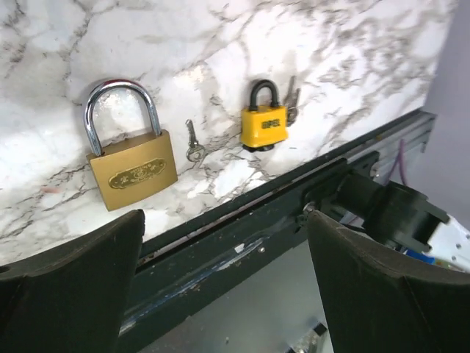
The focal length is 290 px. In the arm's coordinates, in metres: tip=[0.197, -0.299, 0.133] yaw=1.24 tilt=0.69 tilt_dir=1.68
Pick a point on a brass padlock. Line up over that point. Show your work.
Brass padlock: pixel (134, 168)
Going straight down, the gripper lands at: (134, 132)
Offset right in the picture ≈ -0.010 m
Offset up in the picture ≈ -0.023 m
Picture right, in the arm's axes = (cos(yaw), sin(yaw)) = (cos(1.24), sin(1.24)) = (0.325, 0.946)
Picture up, in the arm's axes = (-sin(yaw), cos(yaw)) = (-0.946, 0.325)
Move = offset right × picture right + offset up × picture up = -0.010 × (0.325, 0.946) + (-0.023) × (-0.946, 0.325) = (0.019, -0.017) m
Goal = tip + move = (0.197, -0.299) + (0.019, -0.017) = (0.216, -0.316) m
Distance to move = √(0.019² + (-0.017)²) = 0.025 m
Lined up before the move (within 0.02 m)? 0.025 ≥ 0.02, so no
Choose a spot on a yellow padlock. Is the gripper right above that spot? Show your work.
Yellow padlock: pixel (263, 121)
Going straight down, the gripper lands at: (134, 132)
Offset right in the picture ≈ 0.119 m
Offset up in the picture ≈ -0.013 m (measured parallel to the ground, though from here the point appears above the landing spot)
Picture right, in the arm's axes = (cos(yaw), sin(yaw)) = (cos(1.24), sin(1.24)) = (0.325, 0.946)
Picture up, in the arm's axes = (-sin(yaw), cos(yaw)) = (-0.946, 0.325)
Move = offset right × picture right + offset up × picture up = 0.119 × (0.325, 0.946) + (-0.013) × (-0.946, 0.325) = (0.051, 0.108) m
Goal = tip + move = (0.197, -0.299) + (0.051, 0.108) = (0.248, -0.191) m
Distance to move = √(0.051² + 0.108²) = 0.119 m
Lined up (within 0.02 m)? 0.119 ≥ 0.02, so no
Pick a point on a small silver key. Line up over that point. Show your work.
Small silver key: pixel (196, 151)
Going straight down, the gripper lands at: (134, 132)
Offset right in the picture ≈ 0.054 m
Offset up in the picture ≈ -0.035 m
Picture right, in the arm's axes = (cos(yaw), sin(yaw)) = (cos(1.24), sin(1.24)) = (0.325, 0.946)
Picture up, in the arm's axes = (-sin(yaw), cos(yaw)) = (-0.946, 0.325)
Move = offset right × picture right + offset up × picture up = 0.054 × (0.325, 0.946) + (-0.035) × (-0.946, 0.325) = (0.051, 0.040) m
Goal = tip + move = (0.197, -0.299) + (0.051, 0.040) = (0.248, -0.259) m
Distance to move = √(0.051² + 0.040²) = 0.065 m
Lined up before the move (within 0.02 m)? 0.065 ≥ 0.02, so no
